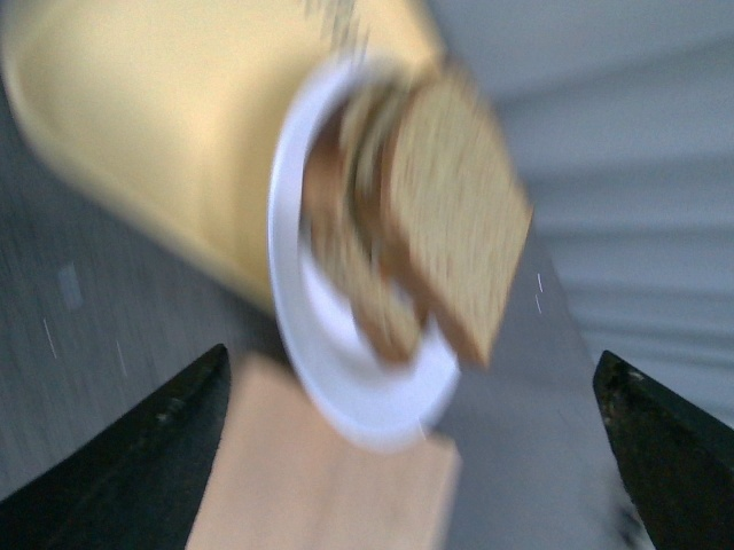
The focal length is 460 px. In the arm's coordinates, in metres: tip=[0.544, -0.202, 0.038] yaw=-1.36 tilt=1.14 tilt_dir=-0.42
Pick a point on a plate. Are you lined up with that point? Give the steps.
Plate: pixel (381, 407)
Where the gripper would land if it went straight down: (125, 383)
Error right in the image ≈ 0.123 m
Error up in the image ≈ -0.004 m
Image right, in the arm's axes = (cos(yaw), sin(yaw)) = (cos(-1.36), sin(-1.36)) = (0.209, -0.978)
Image up, in the arm's axes = (-sin(yaw), cos(yaw)) = (0.978, 0.209)
Move = error right × image right + error up × image up = 0.123 × (0.209, -0.978) + (-0.004) × (0.978, 0.209) = (0.022, -0.121) m
Goal = tip + move = (0.544, -0.202) + (0.022, -0.121) = (0.566, -0.323) m
Distance to move = √(0.022² + (-0.121)²) = 0.123 m
Lined up (within 0.02 m)? 0.123 ≥ 0.02, so no
